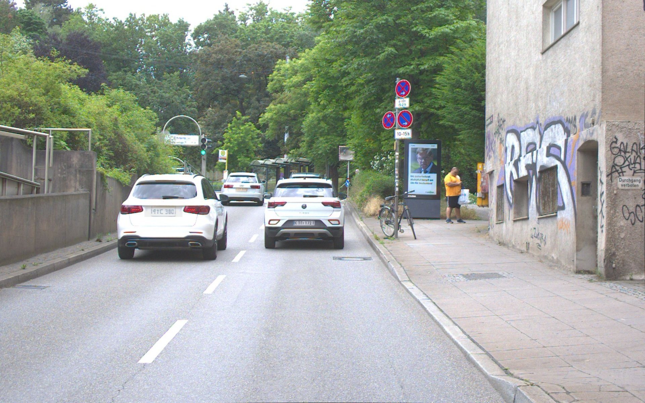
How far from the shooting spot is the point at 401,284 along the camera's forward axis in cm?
1733

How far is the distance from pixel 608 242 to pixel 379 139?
132 feet

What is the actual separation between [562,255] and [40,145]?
12.1 metres

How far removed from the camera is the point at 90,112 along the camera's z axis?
27.3 metres

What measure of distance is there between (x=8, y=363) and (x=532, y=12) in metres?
14.7

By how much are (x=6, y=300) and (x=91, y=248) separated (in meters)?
7.67

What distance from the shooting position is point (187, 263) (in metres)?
21.3

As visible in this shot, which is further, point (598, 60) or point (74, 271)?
point (74, 271)

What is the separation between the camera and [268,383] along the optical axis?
29.1 ft

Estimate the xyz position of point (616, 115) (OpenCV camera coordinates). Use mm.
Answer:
(4139, -1134, 16054)

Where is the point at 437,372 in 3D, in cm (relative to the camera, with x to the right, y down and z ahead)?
(95, 142, 935)

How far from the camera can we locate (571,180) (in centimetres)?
1833

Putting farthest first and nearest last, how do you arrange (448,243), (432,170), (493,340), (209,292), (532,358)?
(432,170)
(448,243)
(209,292)
(493,340)
(532,358)

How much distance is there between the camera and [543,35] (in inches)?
827

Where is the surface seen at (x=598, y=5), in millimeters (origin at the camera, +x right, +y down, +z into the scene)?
(4107, -2806, 16969)

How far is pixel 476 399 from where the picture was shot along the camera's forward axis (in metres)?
8.28

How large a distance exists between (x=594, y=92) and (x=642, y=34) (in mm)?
1279

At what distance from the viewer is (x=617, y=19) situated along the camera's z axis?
16.1 metres

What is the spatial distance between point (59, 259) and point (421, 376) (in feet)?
38.6

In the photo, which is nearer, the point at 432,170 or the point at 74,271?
the point at 74,271

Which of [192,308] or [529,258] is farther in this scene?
[529,258]

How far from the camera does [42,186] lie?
20694 millimetres

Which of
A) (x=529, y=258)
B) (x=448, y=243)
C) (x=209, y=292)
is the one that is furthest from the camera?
(x=448, y=243)
